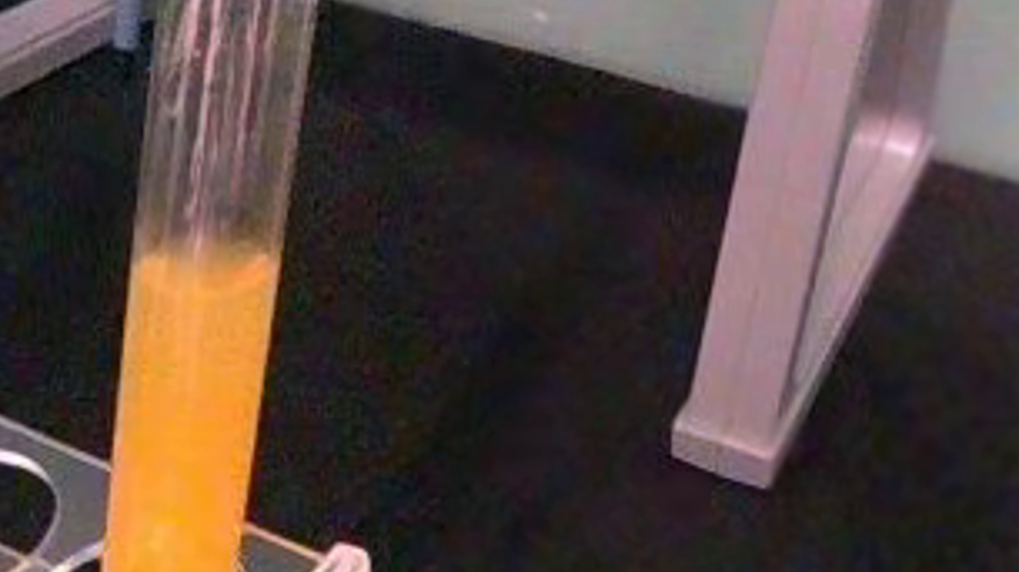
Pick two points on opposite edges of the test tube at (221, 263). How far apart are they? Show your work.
Real span ≈ 1.6 cm
Edge pixels: (134, 256), (277, 269)
Span in pixels = sqrt((277 - 134)^2 + (269 - 256)^2) = 144 px
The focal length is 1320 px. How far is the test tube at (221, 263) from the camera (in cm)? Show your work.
Distance from the camera = focal length * real span / span in pixels = 1320 * 1.6 / 144 = 14.7 cm
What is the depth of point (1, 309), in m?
0.340
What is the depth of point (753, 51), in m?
0.459
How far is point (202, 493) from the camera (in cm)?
16.5
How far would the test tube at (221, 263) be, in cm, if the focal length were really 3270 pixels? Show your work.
Distance from the camera = focal length * real span / span in pixels = 3270 * 1.6 / 144 = 36.3 cm
